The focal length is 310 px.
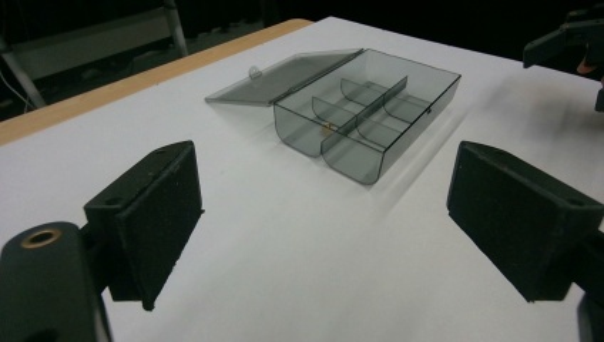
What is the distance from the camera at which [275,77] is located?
0.44 meters

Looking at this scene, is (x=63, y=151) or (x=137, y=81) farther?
(x=137, y=81)

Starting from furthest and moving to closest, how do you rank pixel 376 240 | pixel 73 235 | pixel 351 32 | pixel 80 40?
1. pixel 80 40
2. pixel 351 32
3. pixel 376 240
4. pixel 73 235

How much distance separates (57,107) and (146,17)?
1527 millimetres

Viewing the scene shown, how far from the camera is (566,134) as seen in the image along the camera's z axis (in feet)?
1.11

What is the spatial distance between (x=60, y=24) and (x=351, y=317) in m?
1.90

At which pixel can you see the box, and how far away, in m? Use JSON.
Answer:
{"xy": [366, 111], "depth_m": 0.342}

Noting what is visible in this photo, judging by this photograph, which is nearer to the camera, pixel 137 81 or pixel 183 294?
pixel 183 294

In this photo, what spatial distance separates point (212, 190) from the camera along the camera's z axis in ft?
0.93

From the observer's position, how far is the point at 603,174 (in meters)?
0.29

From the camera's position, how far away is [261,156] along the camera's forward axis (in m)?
0.32

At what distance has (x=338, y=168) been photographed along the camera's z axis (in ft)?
0.97

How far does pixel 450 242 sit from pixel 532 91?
0.992 feet

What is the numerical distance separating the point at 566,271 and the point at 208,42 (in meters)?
2.57

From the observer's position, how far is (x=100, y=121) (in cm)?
37.1

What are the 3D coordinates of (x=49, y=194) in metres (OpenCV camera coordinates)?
(-0.234, 0.022, 0.284)

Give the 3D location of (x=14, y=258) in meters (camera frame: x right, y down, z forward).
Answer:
(-0.052, 0.016, 0.056)

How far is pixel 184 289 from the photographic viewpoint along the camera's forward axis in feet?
0.70
